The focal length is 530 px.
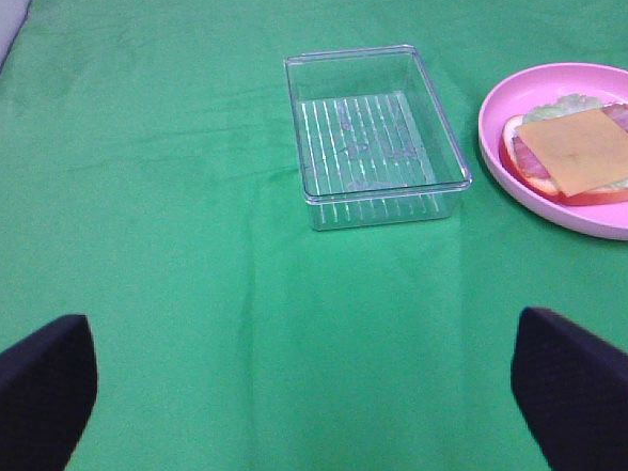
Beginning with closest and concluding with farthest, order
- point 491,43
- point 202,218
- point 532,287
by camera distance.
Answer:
point 532,287, point 202,218, point 491,43

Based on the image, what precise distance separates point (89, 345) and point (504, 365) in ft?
1.057

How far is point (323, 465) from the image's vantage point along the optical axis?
338mm

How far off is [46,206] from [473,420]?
15.19 inches

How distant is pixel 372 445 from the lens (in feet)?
1.130

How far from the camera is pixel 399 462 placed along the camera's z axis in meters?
0.339

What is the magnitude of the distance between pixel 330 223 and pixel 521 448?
20.9 cm

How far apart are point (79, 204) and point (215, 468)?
10.23 inches

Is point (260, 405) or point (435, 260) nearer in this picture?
point (260, 405)

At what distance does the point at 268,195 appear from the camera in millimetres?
470

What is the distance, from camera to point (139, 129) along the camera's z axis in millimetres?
523

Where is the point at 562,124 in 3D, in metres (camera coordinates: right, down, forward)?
(0.223, -0.100, 0.479)

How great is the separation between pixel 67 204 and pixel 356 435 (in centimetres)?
31.3

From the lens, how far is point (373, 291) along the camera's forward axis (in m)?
0.411

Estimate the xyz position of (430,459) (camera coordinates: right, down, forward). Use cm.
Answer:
(7.3, 13.9, 34.0)

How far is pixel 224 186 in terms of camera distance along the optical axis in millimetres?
477

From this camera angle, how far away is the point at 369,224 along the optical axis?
44.7 centimetres

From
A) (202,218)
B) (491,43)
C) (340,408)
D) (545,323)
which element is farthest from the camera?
(491,43)

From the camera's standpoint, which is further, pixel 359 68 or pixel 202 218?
pixel 359 68

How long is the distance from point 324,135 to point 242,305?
0.200m

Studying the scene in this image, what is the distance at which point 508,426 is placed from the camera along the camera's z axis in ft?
1.154

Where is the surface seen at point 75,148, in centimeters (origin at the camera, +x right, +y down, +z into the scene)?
(-23.2, -8.4, 50.7)

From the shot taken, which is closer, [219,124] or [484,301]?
[484,301]
